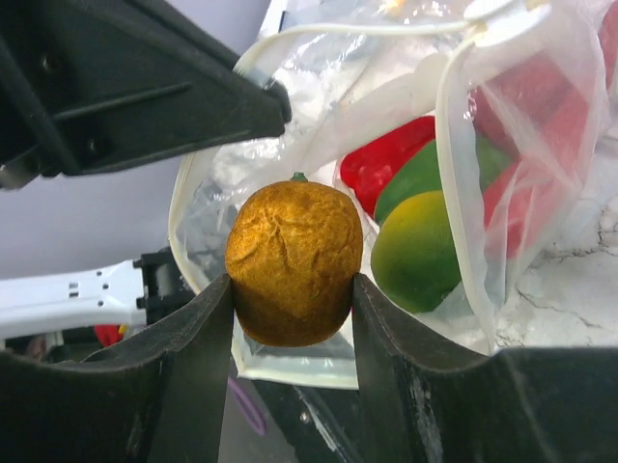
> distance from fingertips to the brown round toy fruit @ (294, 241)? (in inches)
1.0in in a straight line.
